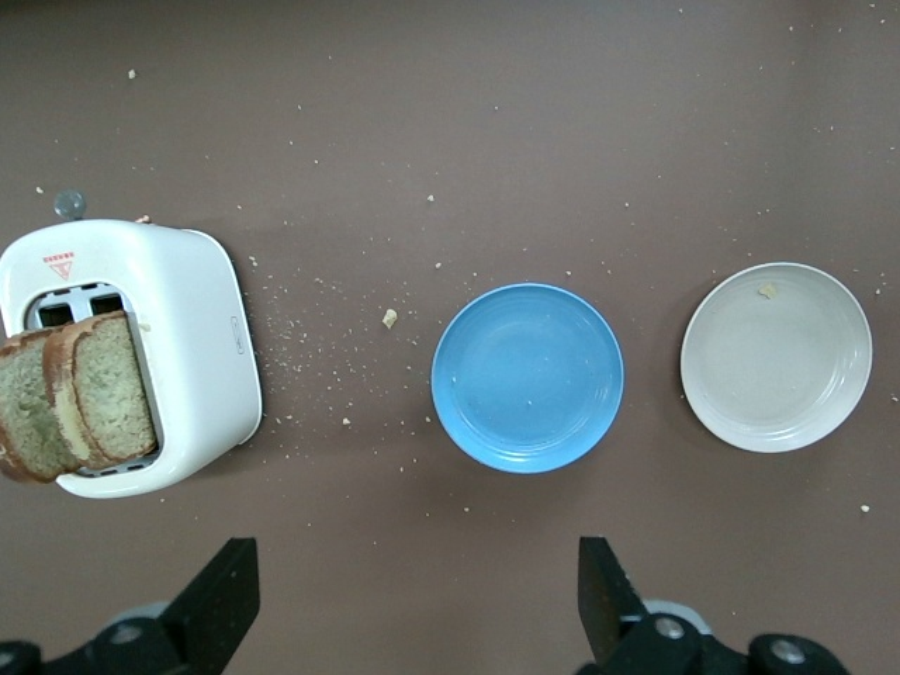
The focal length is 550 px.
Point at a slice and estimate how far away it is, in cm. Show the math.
Location: (92, 373)
Opposite edges: (78, 323), (113, 465)
Apparent span = √((113 − 78)² + (465 − 323)²) = 146 px
Physical span ≈ 10.1 cm
Depth = focal length × physical span ÷ apparent span = 550 × 10.1 ÷ 146 = 38.0 cm
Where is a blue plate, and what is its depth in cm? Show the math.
Location: (526, 371)
Opposite edges: (432, 378), (623, 378)
Apparent span = 623 − 432 = 191 px
Physical span ≈ 19.7 cm
Depth = focal length × physical span ÷ apparent span = 550 × 19.7 ÷ 191 = 56.7 cm
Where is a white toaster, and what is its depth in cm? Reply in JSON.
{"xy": [76, 270], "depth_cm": 41.3}
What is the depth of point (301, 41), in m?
0.548
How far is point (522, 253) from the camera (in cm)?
57.0
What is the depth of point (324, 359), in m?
0.583
